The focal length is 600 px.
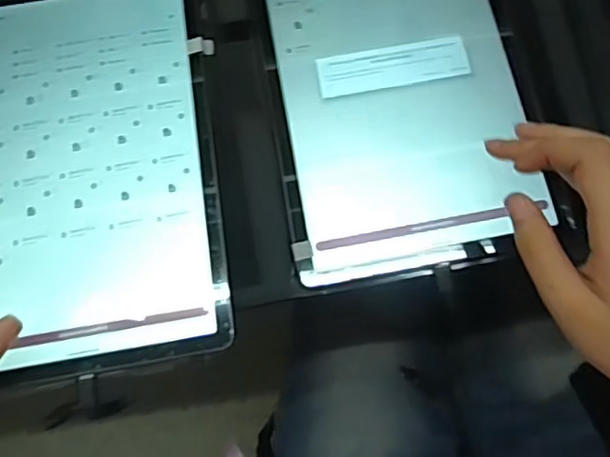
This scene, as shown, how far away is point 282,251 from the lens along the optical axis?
0.359 metres

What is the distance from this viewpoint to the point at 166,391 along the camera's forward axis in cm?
113.8

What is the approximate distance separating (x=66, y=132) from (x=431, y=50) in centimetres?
23.9

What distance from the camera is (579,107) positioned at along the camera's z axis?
364mm

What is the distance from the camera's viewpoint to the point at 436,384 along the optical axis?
22.76 inches

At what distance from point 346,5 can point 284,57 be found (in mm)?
57

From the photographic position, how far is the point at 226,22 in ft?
1.260

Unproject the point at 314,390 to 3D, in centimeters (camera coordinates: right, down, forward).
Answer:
(1.0, 13.8, 54.7)

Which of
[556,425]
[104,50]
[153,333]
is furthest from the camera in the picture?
[556,425]

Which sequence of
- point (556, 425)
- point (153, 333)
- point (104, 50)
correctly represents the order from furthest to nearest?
point (556, 425)
point (104, 50)
point (153, 333)

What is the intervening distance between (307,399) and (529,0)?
37.6 centimetres

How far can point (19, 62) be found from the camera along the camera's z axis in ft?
1.282

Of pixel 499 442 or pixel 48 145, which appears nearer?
pixel 48 145

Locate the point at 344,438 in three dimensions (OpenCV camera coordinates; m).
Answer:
(0.034, 0.169, 0.518)

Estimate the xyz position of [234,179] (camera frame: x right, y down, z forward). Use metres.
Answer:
(-0.042, -0.033, 0.367)

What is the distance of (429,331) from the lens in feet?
1.925

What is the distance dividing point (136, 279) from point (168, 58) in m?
0.144

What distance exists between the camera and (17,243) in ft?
1.199

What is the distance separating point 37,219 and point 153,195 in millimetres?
69

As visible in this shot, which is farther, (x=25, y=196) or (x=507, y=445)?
(x=507, y=445)

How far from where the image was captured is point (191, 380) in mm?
1138

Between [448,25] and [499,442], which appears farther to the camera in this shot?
[499,442]

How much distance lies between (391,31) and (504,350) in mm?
323
